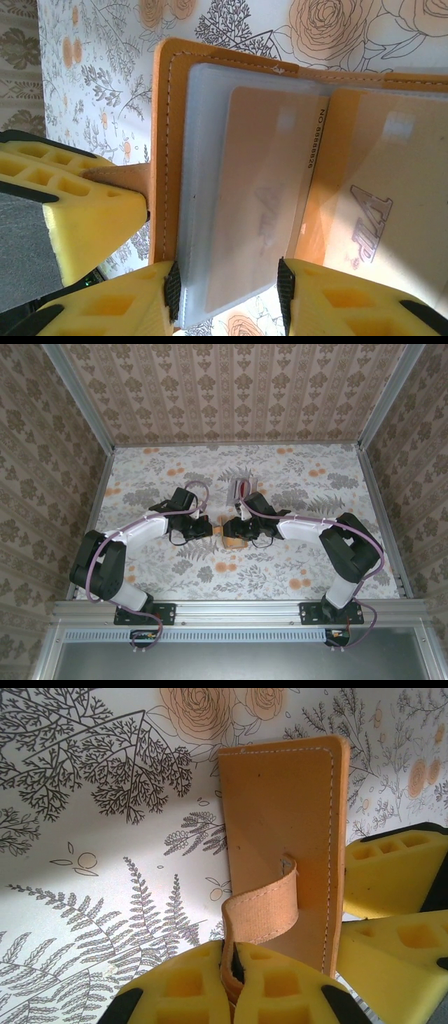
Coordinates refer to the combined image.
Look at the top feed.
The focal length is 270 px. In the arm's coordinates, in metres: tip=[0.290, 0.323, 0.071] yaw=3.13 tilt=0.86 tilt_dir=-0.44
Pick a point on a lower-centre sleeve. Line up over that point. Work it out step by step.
Lower-centre sleeve: at (206, 209)
Where the gripper would land: (298, 237)
Offset right in the picture ≈ -0.003 m
Offset up in the picture ≈ 0.023 m
Picture right, in the arm's axes = (cos(yaw), sin(yaw)) = (cos(3.13), sin(3.13)) = (-1.000, 0.012)
Picture up, in the arm's axes = (-sin(yaw), cos(yaw)) = (-0.012, -1.000)
Move = offset right × picture right + offset up × picture up = -0.003 × (-1.000, 0.012) + 0.023 × (-0.012, -1.000) = (0.003, -0.023) m
Target = tip + move = (0.290, 0.323) + (0.003, -0.023) = (0.293, 0.300) m
Length of the move = √(0.003² + (-0.023)²) = 0.023 m
Lined up already (within 0.02 m)? 0.023 ≥ 0.02, so no
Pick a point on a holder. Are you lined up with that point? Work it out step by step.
Holder: at (165, 140)
Where the gripper would land: (298, 237)
Offset right in the picture ≈ -0.005 m
Offset up in the picture ≈ 0.045 m
Picture right, in the arm's axes = (cos(yaw), sin(yaw)) = (cos(3.13), sin(3.13)) = (-1.000, 0.012)
Picture up, in the arm's axes = (-sin(yaw), cos(yaw)) = (-0.012, -1.000)
Move = offset right × picture right + offset up × picture up = -0.005 × (-1.000, 0.012) + 0.045 × (-0.012, -1.000) = (0.004, -0.045) m
Target = tip + move = (0.290, 0.323) + (0.004, -0.045) = (0.294, 0.278) m
Length of the move = √(0.004² + (-0.045)²) = 0.045 m
Lined up (within 0.02 m)? 0.045 ≥ 0.02, so no
